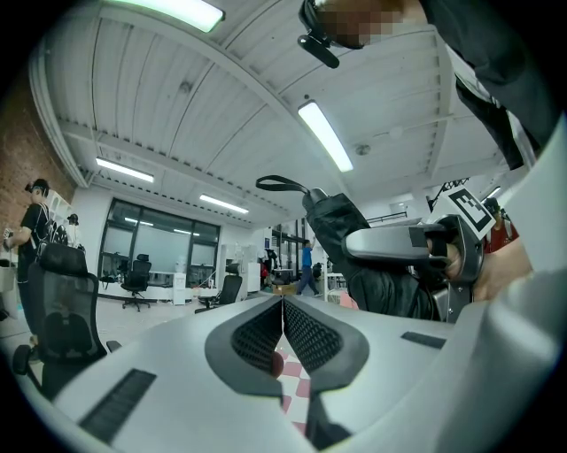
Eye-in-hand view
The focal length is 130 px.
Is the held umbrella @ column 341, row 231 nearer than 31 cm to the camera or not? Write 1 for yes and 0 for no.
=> 1
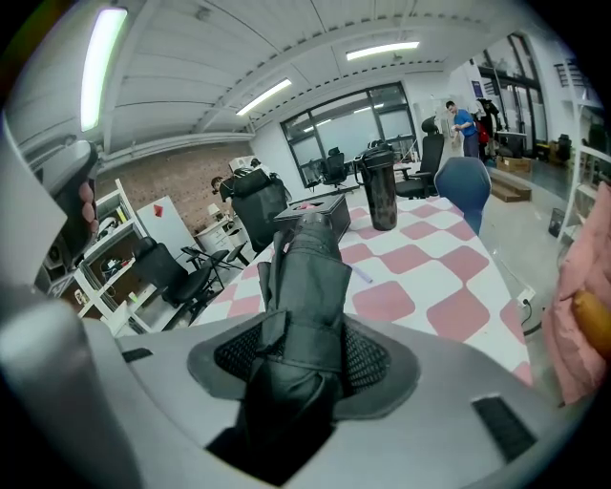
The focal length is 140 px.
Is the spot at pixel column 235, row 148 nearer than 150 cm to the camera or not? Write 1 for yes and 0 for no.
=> 0
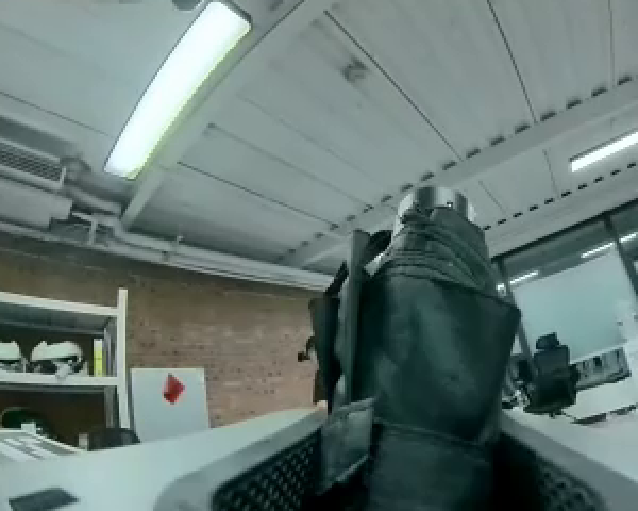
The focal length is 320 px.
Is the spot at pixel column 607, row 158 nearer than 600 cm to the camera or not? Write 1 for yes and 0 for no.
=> 1
